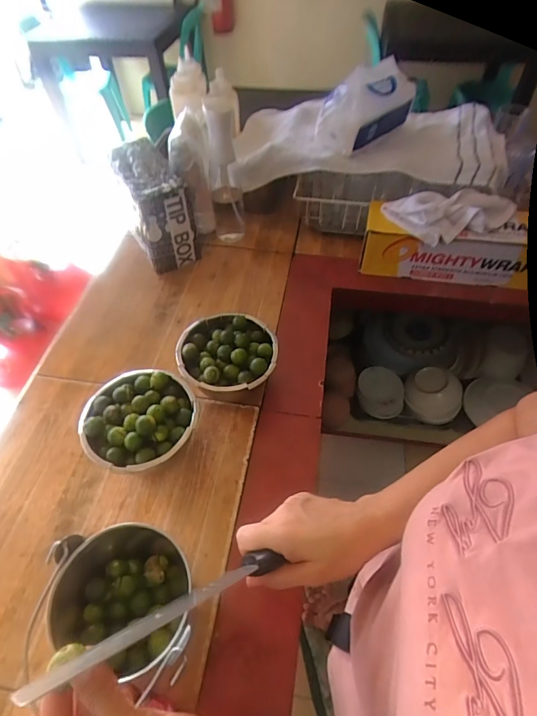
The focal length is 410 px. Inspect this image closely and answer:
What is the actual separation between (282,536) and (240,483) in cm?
24.7

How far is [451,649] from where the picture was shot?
21.5 centimetres

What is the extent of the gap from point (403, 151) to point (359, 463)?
973 mm

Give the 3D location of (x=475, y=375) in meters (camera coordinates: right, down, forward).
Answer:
(0.685, 0.059, 1.362)

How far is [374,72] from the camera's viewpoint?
30.83 inches

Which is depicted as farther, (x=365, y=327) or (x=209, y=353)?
(x=365, y=327)

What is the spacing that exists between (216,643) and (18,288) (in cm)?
129.3

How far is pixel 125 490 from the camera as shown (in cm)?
59.0

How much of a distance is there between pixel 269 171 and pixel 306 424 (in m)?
0.546

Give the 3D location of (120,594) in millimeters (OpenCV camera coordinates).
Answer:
(-158, 253, 440)

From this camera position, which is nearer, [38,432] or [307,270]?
[38,432]

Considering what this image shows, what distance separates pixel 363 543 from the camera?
0.349 m

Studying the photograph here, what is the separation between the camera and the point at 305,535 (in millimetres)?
350

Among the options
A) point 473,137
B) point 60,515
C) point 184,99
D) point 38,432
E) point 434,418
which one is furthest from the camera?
point 434,418

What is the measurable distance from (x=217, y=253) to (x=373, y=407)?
2.395ft

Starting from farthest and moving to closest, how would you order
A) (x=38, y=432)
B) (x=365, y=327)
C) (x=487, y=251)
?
(x=365, y=327)
(x=487, y=251)
(x=38, y=432)

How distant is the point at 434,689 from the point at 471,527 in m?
0.085

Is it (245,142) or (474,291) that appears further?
(245,142)

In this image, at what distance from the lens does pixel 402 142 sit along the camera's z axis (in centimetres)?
86.5

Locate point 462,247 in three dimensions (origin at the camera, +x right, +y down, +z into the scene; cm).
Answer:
(36.2, -20.6, 77.0)

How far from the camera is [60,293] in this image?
146.4 centimetres

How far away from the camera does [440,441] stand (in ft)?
4.298

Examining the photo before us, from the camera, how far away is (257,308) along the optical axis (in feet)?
2.718
